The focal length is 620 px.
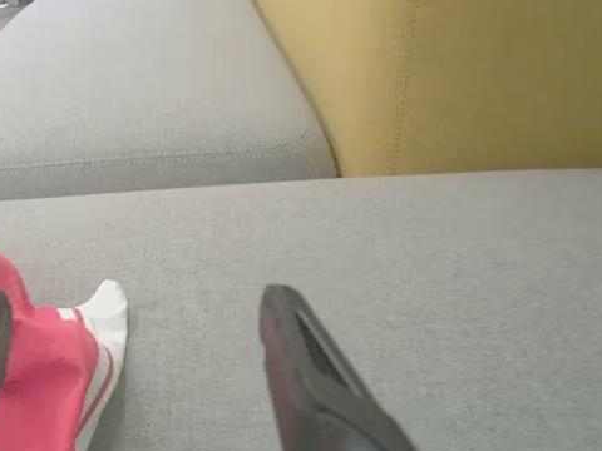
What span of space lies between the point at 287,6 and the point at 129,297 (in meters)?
0.813

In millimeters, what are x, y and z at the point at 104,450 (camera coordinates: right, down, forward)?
(-83, 98, 253)

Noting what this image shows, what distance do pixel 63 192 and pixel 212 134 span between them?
0.578 ft

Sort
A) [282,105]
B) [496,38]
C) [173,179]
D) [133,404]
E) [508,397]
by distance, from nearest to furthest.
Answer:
[133,404]
[508,397]
[496,38]
[173,179]
[282,105]

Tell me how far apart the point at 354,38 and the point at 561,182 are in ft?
0.842

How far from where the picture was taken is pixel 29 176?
2.070 feet

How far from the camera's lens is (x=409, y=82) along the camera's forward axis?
24.43 inches

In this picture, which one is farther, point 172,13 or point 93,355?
point 172,13

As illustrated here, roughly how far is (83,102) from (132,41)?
0.280 m

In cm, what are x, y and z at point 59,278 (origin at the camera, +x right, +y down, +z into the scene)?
(-14.7, 3.2, 36.0)

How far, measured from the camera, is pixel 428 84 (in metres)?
0.617

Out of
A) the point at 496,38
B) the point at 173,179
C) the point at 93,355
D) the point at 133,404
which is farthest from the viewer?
the point at 173,179

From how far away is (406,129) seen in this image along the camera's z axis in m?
0.641

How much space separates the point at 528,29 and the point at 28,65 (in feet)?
2.087

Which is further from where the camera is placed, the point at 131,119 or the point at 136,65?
the point at 136,65

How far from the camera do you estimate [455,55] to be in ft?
1.975

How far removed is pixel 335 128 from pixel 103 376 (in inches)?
21.21

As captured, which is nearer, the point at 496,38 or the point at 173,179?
the point at 496,38

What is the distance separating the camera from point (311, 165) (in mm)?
710

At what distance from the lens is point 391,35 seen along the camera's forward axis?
0.613 meters

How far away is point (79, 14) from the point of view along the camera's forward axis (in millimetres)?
1185

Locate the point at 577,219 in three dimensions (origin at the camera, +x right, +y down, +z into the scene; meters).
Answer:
(0.173, -0.003, 0.461)

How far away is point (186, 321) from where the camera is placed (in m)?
0.331
